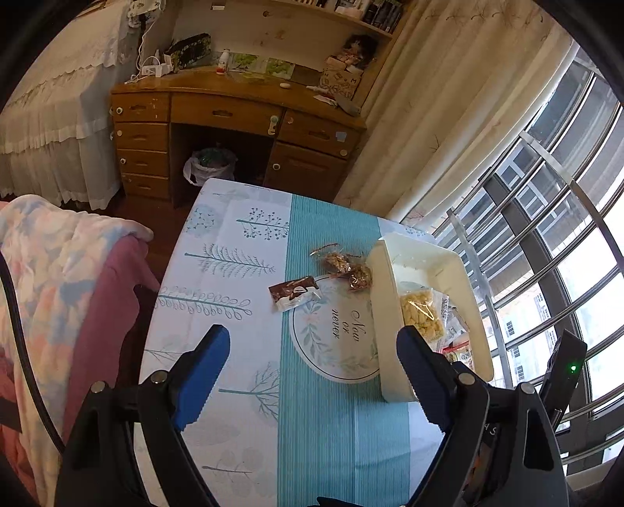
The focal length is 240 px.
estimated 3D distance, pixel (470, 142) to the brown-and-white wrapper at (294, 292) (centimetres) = 50.6
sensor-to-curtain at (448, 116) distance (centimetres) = 41.4
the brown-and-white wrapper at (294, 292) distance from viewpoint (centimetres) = 39.9
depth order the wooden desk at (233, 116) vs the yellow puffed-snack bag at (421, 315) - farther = wooden desk
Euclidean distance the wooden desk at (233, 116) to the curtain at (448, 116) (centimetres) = 78.9
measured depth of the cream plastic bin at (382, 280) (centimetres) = 42.1
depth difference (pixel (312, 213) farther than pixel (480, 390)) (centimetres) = 48.3
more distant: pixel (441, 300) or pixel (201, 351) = pixel (441, 300)
